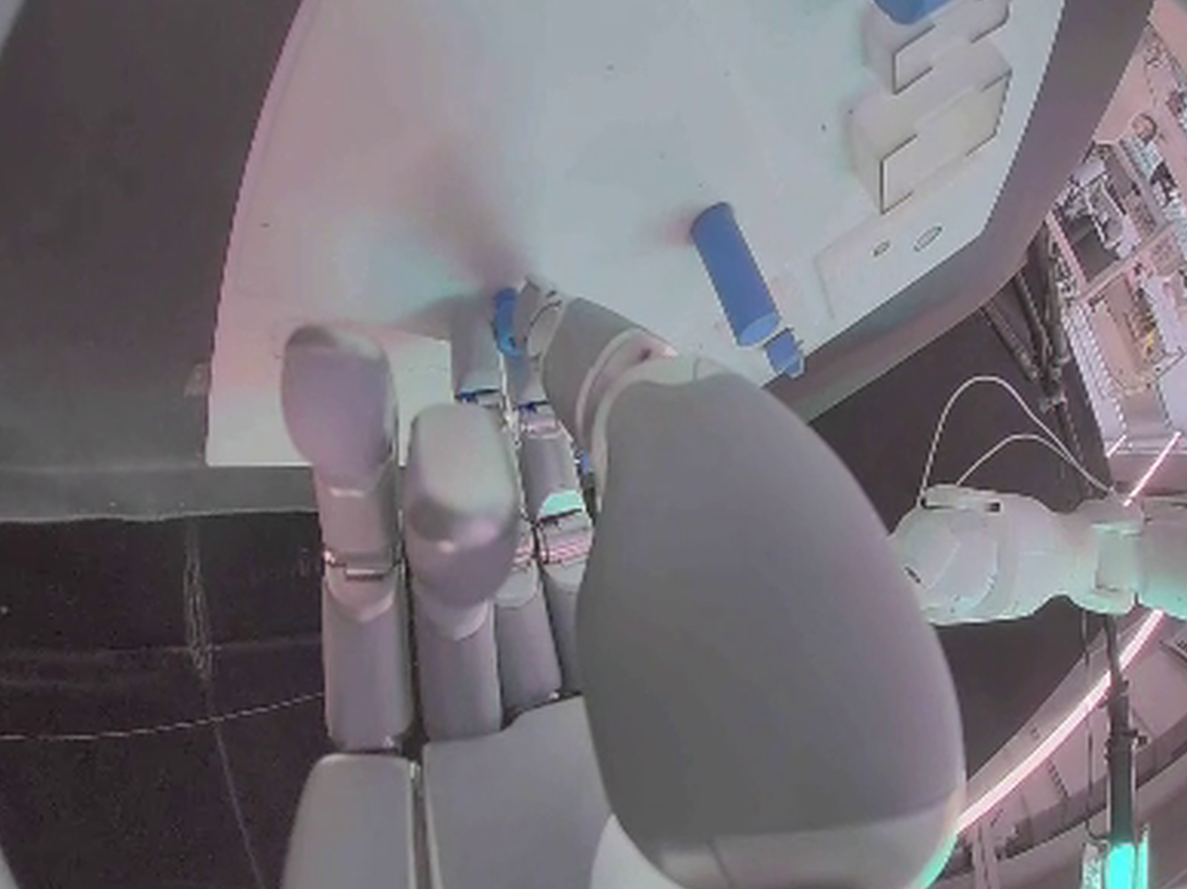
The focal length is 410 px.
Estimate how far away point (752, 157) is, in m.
0.135
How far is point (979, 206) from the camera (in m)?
0.232
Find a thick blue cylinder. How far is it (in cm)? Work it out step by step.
Pixel: (719, 240)
Edge pixels: (707, 209), (763, 341)
Size in pixels = √((763 − 707)² + (341 − 209)²) = 143 px
True size ≈ 4.4 cm
Distance = focal length × true size ÷ size in pixels = 410 × 4.4 ÷ 143 = 12.6 cm
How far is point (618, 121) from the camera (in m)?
0.104
